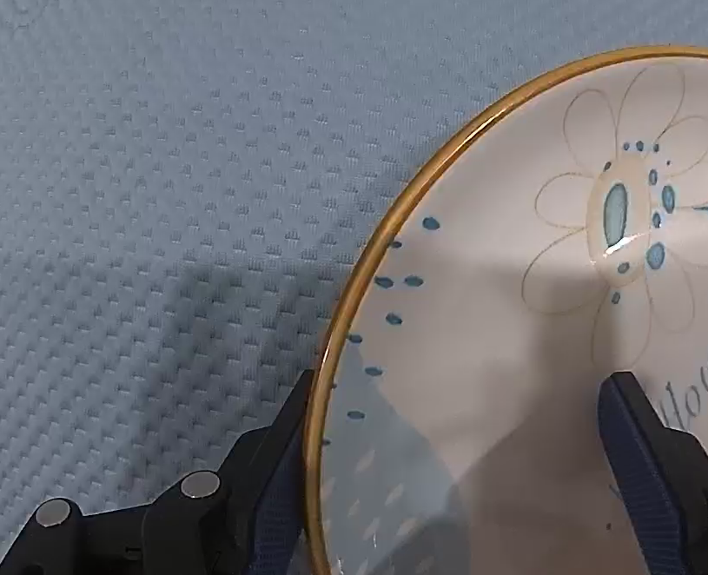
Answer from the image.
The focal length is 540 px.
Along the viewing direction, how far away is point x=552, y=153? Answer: 10.3 centimetres
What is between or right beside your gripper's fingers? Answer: The rim of a plate
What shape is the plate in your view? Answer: Round
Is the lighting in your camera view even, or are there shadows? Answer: Uneven, with soft shadows
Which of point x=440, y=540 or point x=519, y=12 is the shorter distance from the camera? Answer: point x=440, y=540
